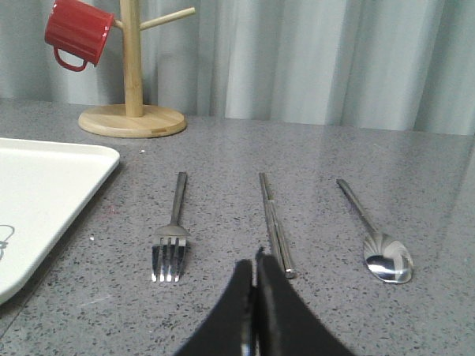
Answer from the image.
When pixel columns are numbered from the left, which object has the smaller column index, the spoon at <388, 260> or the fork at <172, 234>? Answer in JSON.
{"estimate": "the fork"}
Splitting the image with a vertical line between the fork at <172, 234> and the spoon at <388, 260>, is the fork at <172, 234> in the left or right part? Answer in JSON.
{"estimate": "left"}
